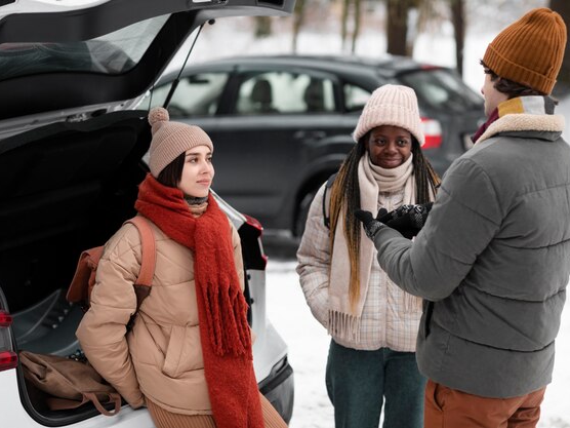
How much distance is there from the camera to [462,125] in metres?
7.53

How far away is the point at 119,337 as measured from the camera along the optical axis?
9.37 ft

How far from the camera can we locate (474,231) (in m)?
2.51

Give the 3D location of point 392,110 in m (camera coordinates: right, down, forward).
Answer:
(0.37, -0.36, 3.23)

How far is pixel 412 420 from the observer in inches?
135

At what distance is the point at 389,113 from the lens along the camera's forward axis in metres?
3.22

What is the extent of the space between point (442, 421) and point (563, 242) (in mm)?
628

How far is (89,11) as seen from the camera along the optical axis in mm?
2426

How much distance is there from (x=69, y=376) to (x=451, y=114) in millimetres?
5184

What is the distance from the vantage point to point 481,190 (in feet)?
8.19

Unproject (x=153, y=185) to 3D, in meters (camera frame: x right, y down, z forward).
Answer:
(-0.42, -0.09, 2.97)

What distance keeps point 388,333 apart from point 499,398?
2.29 ft

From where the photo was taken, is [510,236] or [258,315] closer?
[510,236]

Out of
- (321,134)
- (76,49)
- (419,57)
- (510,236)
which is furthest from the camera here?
(419,57)

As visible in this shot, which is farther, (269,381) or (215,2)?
(269,381)

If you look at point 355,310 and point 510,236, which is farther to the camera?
point 355,310

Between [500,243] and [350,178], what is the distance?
2.93 ft

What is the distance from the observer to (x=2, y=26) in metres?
2.43

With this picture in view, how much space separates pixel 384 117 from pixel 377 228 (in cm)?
50

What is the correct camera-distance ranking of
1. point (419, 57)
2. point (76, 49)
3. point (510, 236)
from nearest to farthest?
point (510, 236)
point (76, 49)
point (419, 57)

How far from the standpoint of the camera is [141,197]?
118 inches

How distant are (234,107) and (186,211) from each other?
17.1 feet

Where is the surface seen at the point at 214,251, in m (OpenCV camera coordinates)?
(-0.22, 0.12, 2.93)
